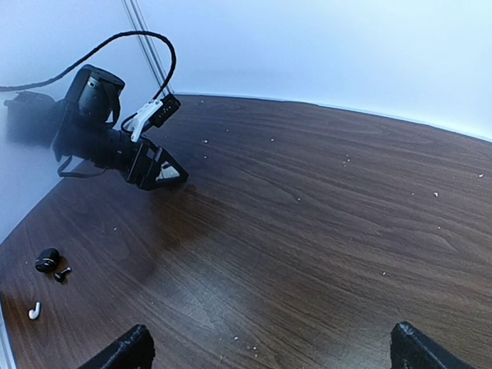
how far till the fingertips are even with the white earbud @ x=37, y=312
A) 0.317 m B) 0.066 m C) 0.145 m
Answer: C)
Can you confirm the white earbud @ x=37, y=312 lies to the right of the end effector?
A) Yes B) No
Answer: B)
